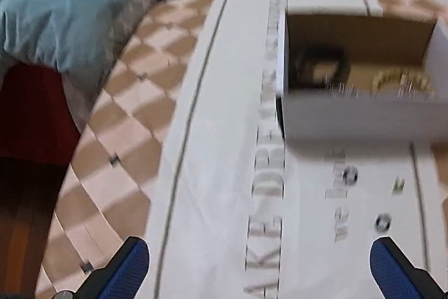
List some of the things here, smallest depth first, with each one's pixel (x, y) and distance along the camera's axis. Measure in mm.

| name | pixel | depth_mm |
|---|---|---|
| small black ring | [382, 222] | 215 |
| small black ring | [350, 175] | 239 |
| gold bracelet | [409, 81] | 278 |

